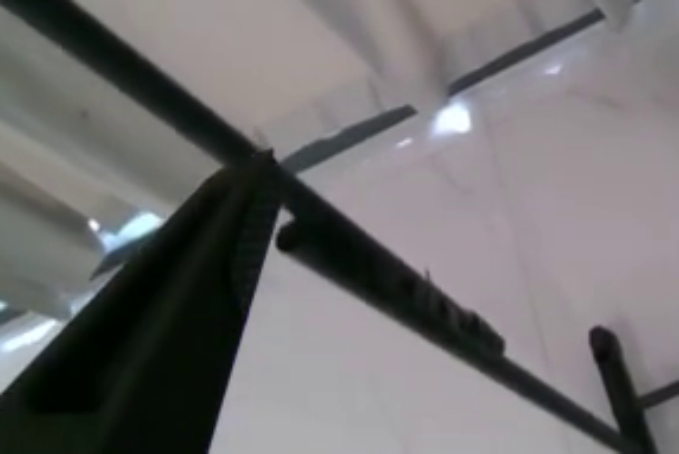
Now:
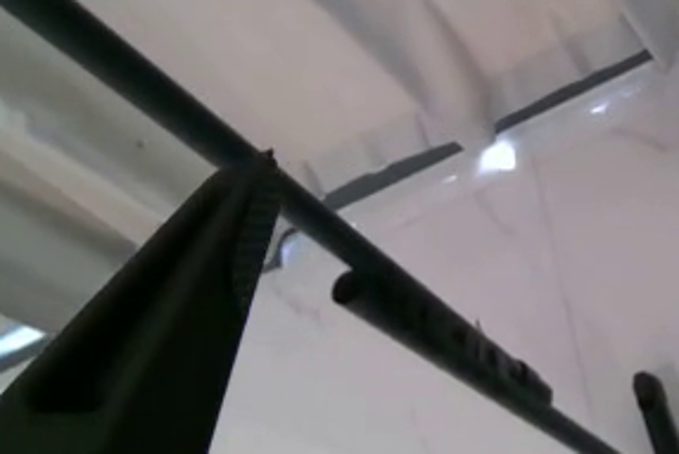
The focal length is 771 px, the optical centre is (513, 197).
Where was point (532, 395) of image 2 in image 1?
[484, 345]
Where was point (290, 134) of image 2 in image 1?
[244, 102]
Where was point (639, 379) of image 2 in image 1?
[595, 333]
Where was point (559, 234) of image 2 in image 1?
[514, 194]
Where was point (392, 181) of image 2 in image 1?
[347, 146]
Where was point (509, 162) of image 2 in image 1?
[463, 124]
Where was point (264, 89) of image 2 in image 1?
[212, 53]
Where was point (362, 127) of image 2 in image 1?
[314, 91]
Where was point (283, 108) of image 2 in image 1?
[232, 73]
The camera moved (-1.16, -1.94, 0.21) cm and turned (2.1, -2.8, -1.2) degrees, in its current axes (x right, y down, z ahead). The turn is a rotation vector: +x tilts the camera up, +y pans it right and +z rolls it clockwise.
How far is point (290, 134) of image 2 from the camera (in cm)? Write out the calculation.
In image 1: (244, 102)
Lens distortion: small
Without the rotation = (244, 102) rotated by (-2.1, 2.8, 1.2) degrees = (288, 127)
Parallax in y = 127 - 134 = -7 px, too small to triangulate
Depth by eye ≈ 150.0 cm
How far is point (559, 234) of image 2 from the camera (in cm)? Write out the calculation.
In image 1: (514, 194)
Lens distortion: small
Without the rotation = (514, 194) rotated by (-2.1, 2.8, 1.2) degrees = (551, 223)
Parallax in y = 223 - 234 = -11 px
Pixels from centre = 223 - 197 = 26 px
Depth = (focal length * move down - pixels from centre * move ahead) / parallax = (771 * (-1.94) - 26 * 0.21) / (-11) = (-1495.74 - 5.46) / (-11) = -1501.2 / (-11) = 136.5 cm
